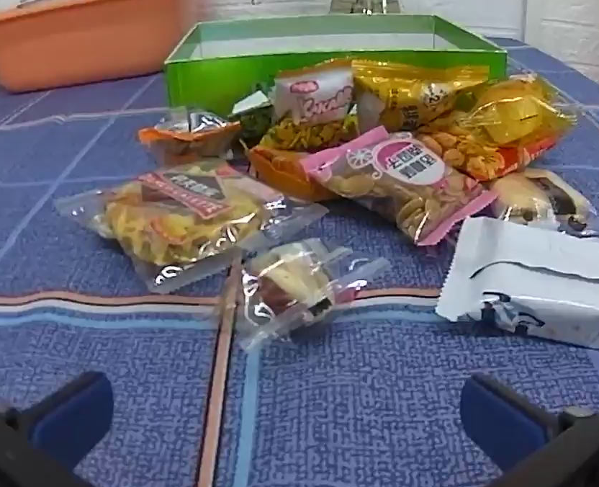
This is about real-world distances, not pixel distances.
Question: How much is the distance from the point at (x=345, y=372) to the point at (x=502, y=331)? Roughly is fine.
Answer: About 77 millimeters.

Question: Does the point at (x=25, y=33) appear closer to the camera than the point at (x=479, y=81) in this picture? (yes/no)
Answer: No

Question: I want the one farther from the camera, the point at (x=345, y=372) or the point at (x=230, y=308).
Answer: It would be the point at (x=230, y=308).

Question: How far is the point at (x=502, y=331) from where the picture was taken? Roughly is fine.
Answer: I'd say 228 millimeters.

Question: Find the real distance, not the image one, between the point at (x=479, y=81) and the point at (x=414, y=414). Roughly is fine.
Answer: Best guess: 235 millimeters.

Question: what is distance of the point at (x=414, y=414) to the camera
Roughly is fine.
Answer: I'd say 193 millimeters.

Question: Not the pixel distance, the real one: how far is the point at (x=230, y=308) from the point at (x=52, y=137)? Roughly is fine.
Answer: Roughly 330 millimeters.

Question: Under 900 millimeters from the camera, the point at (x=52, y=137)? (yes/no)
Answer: Yes

